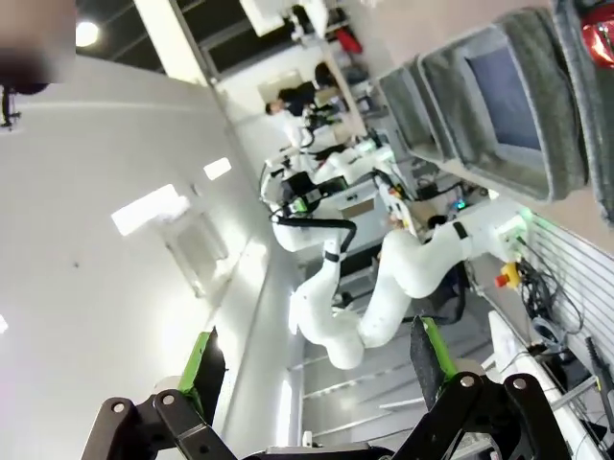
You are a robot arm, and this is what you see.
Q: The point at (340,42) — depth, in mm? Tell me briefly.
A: From the lens, the point at (340,42) is about 5108 mm away.
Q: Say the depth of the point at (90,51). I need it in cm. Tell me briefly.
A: Measured from the camera, the point at (90,51) is 438.4 cm away.
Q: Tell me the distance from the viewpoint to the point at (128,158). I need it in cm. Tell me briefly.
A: From the lens, the point at (128,158) is about 256.2 cm away.
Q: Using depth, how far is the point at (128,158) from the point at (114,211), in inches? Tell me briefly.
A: As the crow flies, the point at (128,158) to the point at (114,211) is 24.0 in.
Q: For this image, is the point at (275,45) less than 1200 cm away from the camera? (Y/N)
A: Y
